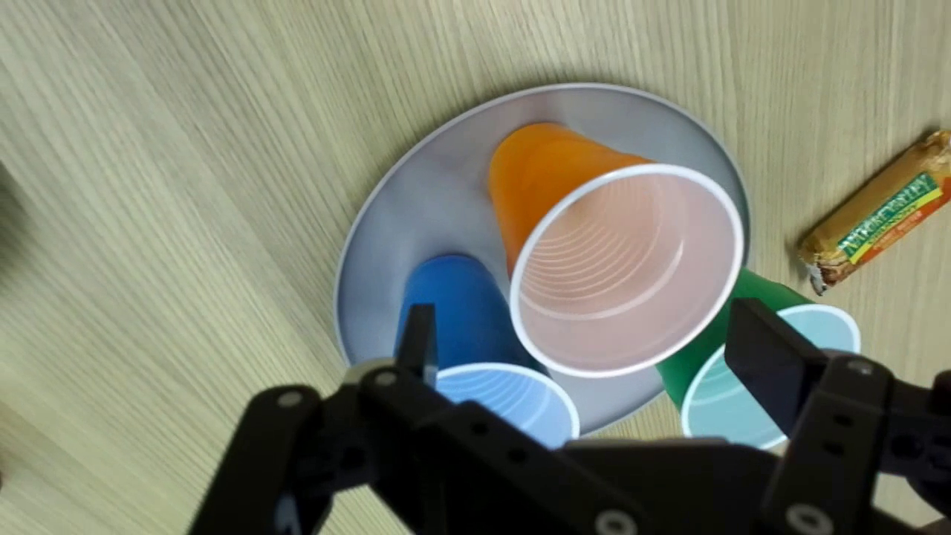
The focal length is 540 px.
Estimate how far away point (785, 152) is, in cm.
33.8
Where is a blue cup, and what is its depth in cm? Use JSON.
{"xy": [469, 305], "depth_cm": 26.5}
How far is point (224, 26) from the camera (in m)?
0.242
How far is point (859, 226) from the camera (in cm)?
35.1
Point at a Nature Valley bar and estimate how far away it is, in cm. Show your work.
Pixel: (880, 211)
Endpoints: (862, 184), (903, 237)
Size in the image = √((903 − 862)² + (237 − 184)²) = 67 px
Actual size ≈ 4.4 cm
Distance from the camera = focal length × actual size / size in the image = 540 × 4.4 / 67 = 35.5 cm
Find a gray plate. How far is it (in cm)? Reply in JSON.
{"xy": [438, 186], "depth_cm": 29.7}
